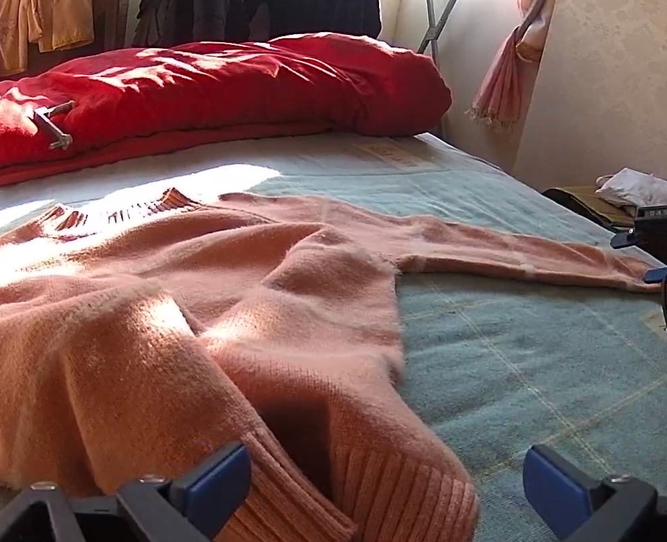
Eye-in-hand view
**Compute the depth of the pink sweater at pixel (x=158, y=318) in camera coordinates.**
Somewhere near 7.6 inches.

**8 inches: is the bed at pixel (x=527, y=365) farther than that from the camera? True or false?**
true

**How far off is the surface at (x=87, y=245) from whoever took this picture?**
Approximately 17.2 inches.

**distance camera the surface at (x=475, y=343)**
It's roughly 14.8 inches from the lens.

